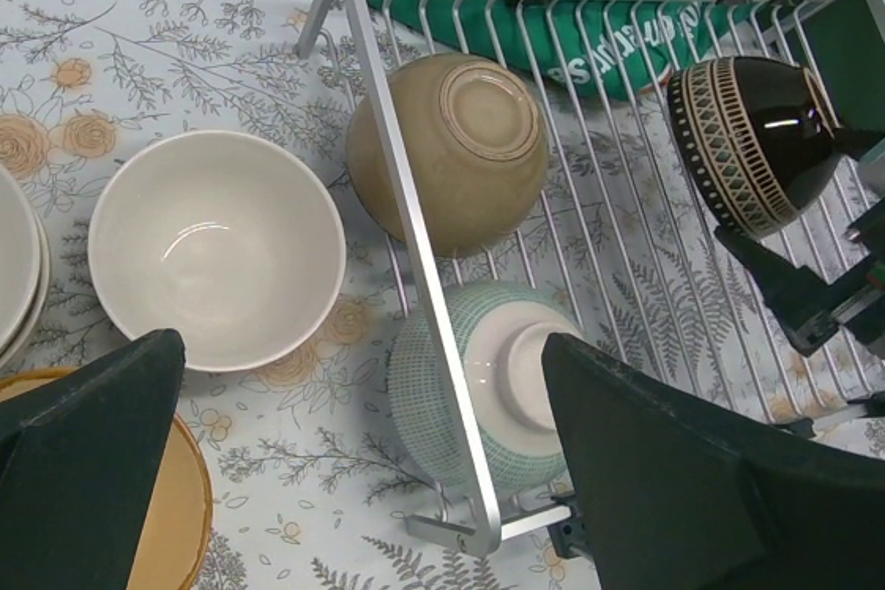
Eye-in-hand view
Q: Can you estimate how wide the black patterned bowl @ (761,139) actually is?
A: around 9.5 cm
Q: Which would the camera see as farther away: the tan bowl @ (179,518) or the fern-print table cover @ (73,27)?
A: the fern-print table cover
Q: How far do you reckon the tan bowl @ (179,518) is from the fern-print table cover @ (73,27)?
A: around 27.8 cm
